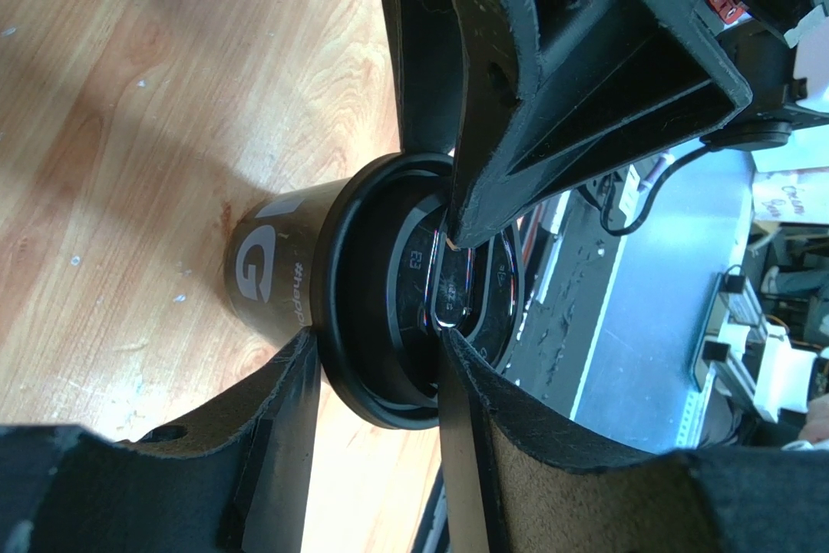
[request] The distance from the gripper fingertips to the cup at x=280, y=270 is what? No need to be exact.
[reply] 0.04 m
[request] What's the depth of the lid at x=390, y=312 in this frame? No need to be exact.
[reply] 0.13 m
